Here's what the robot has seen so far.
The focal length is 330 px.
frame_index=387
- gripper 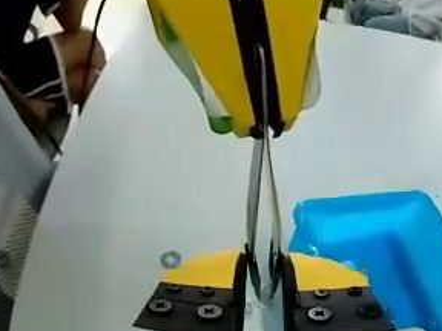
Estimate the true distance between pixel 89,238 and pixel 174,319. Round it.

approximately 19 cm

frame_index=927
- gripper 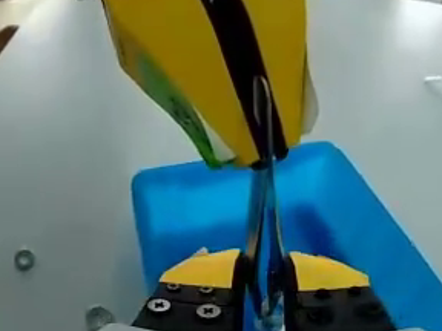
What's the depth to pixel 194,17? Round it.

approximately 7 cm

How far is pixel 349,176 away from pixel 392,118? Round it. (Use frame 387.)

approximately 15 cm

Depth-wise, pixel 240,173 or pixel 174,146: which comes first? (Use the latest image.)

pixel 240,173

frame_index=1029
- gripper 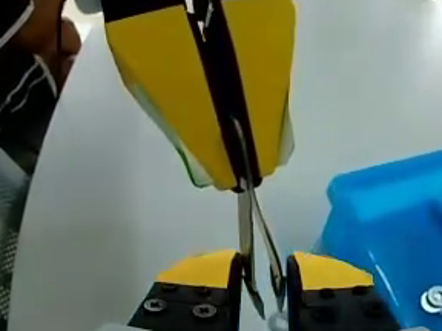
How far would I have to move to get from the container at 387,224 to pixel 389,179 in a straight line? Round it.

approximately 4 cm

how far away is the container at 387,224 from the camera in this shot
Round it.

approximately 21 cm

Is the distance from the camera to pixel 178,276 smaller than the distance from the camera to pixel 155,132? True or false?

true

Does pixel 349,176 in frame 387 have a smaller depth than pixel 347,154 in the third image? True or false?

false

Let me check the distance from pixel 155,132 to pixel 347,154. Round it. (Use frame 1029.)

approximately 17 cm

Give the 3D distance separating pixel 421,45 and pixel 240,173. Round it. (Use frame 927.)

approximately 50 cm

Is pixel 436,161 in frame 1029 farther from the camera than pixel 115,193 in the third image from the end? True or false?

false

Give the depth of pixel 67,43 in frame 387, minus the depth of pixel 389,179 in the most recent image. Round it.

58 cm

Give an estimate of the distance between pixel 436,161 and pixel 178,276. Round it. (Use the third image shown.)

approximately 18 cm

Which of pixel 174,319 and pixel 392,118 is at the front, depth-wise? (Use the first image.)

pixel 174,319

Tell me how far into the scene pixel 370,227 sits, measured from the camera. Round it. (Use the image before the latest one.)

approximately 16 cm

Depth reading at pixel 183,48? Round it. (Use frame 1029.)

approximately 7 cm

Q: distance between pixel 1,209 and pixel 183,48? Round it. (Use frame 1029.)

approximately 23 cm

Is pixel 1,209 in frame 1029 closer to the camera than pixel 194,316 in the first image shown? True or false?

false

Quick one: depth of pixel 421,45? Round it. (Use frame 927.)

approximately 47 cm

